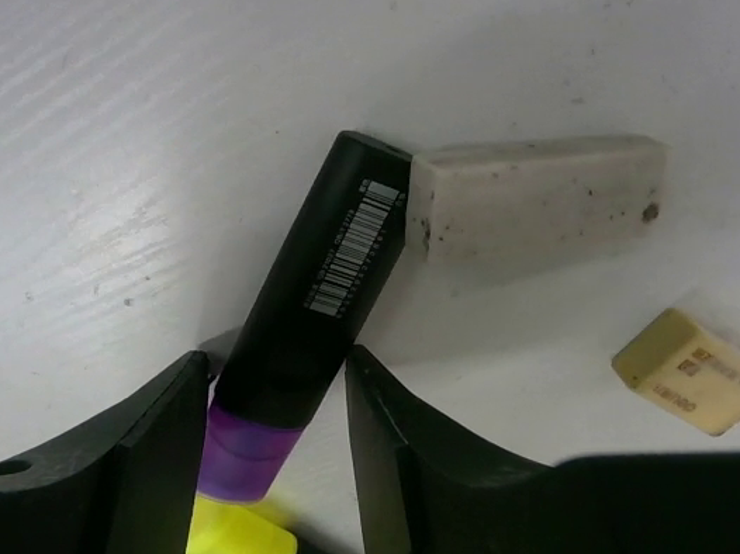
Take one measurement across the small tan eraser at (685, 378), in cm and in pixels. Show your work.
Physical size: about 2.3 cm
Edge pixels: (664, 408), (717, 333)
Size in pixels = sqrt((717 - 664)^2 + (408 - 333)^2) = 92 px
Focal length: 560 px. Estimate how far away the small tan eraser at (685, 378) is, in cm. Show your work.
Depth = focal length * physical size / size in pixels = 560 * 2.3 / 92 = 14.0 cm
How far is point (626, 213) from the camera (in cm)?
11.9
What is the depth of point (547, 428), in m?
0.162
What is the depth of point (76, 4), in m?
0.107
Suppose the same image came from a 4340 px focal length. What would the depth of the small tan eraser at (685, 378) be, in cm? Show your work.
Depth = focal length * physical size / size in pixels = 4340 * 2.3 / 92 = 108.5 cm
